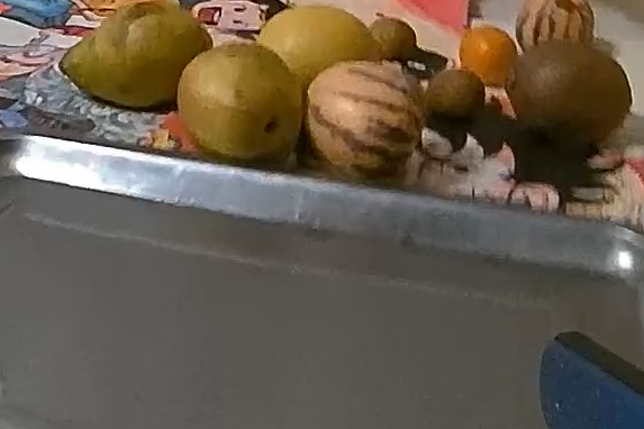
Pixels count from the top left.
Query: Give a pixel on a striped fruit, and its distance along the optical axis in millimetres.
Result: column 365, row 116, 336 mm
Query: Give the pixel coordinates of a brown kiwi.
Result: column 568, row 92
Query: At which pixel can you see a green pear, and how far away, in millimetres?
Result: column 138, row 56, 400 mm
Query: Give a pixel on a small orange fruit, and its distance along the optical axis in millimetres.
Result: column 484, row 51, 468 mm
